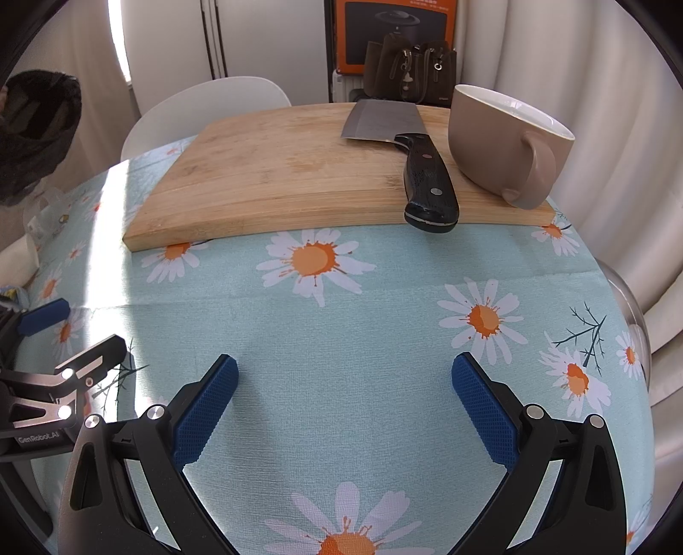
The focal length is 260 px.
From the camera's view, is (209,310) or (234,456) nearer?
(234,456)

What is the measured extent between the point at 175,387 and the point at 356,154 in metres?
0.206

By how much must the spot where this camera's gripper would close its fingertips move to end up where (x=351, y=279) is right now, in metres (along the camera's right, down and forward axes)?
(0.005, -0.039, 0.014)

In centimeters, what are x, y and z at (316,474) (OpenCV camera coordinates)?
(-1.0, 7.8, 8.6)

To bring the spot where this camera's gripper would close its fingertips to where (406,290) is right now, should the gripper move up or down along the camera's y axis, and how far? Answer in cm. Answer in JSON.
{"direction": "up", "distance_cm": 3.3}

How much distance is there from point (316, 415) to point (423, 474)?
0.175ft

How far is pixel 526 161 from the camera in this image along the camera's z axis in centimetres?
11.4

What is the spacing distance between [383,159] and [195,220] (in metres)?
0.149

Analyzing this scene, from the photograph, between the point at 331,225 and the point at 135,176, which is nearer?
the point at 331,225

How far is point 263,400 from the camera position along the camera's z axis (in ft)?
0.346

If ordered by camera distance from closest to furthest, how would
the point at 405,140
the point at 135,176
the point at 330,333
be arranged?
the point at 330,333 → the point at 405,140 → the point at 135,176

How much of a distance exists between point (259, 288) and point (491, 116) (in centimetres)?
17.0

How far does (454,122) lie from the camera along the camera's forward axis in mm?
147

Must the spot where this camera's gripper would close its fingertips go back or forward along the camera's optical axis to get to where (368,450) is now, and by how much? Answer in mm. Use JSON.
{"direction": "back", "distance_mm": 37}

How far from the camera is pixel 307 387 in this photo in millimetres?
109

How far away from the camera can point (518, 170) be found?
4.85 inches

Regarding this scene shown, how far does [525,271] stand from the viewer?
0.466 feet

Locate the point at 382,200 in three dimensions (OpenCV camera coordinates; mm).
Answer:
(26, -52, 159)

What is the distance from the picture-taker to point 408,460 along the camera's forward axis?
0.088 metres

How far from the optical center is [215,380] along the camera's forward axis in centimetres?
8.8

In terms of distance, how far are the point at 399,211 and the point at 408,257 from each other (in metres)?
0.032

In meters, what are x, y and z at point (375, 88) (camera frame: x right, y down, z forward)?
(0.108, -0.617, 0.657)

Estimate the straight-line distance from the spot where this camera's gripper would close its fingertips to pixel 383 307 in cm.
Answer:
3.2

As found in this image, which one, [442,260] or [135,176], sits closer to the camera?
[442,260]

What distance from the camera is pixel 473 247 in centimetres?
15.5

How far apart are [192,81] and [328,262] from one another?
1.348 metres

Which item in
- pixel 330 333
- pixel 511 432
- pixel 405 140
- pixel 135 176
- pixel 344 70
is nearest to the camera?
pixel 511 432
